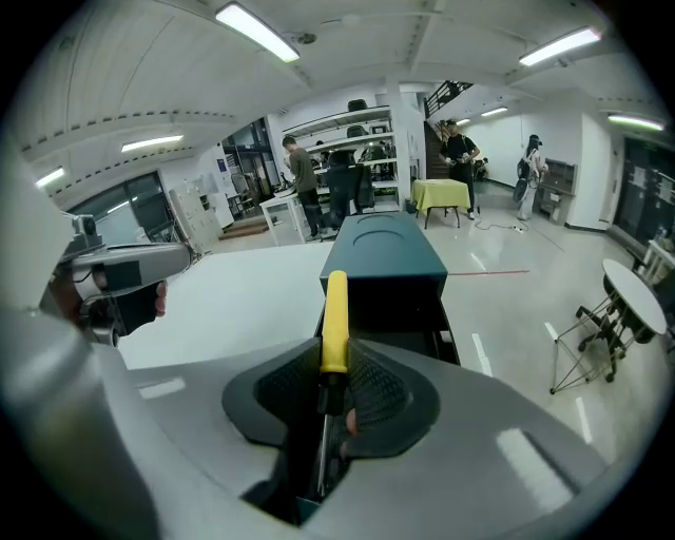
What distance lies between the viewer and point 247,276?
38.7 cm

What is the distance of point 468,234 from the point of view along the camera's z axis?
184.6 cm

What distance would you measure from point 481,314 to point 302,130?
356.3 cm

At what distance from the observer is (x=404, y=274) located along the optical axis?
17.1cm

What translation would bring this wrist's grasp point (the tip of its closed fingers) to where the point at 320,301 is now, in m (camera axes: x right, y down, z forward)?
(-0.020, 0.009, 0.158)

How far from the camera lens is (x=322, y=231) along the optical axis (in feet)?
8.645

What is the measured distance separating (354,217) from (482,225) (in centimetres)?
286.8

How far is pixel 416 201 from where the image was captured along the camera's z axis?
245.6cm

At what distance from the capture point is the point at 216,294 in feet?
1.135

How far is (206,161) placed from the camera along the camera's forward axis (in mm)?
3571

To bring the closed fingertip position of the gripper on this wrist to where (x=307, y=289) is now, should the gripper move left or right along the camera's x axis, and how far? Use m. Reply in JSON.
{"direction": "left", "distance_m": 0.047}

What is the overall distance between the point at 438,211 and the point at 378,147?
1612 mm

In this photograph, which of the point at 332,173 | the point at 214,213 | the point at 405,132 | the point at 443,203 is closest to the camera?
the point at 332,173

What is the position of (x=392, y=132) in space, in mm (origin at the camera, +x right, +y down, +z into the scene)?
(928, -2156, 2092)

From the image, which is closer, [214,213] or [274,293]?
[274,293]

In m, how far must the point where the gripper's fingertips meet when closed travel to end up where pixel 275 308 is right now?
0.198

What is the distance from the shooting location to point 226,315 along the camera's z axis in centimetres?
27.9

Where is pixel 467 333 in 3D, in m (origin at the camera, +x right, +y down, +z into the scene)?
(0.906, 0.479, 0.865)

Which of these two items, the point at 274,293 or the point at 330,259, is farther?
the point at 274,293

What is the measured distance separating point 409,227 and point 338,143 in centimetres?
285.7

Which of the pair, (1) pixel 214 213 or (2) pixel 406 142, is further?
(1) pixel 214 213

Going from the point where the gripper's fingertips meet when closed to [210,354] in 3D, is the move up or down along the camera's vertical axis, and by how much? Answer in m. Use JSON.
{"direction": "down", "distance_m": 0.099}

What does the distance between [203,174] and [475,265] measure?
6.405 metres

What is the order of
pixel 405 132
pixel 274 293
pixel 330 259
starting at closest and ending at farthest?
pixel 330 259 → pixel 274 293 → pixel 405 132

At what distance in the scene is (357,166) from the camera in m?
1.477

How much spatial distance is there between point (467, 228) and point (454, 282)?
138.1cm

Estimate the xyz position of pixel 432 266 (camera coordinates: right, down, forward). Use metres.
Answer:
(0.114, 0.002, 0.172)
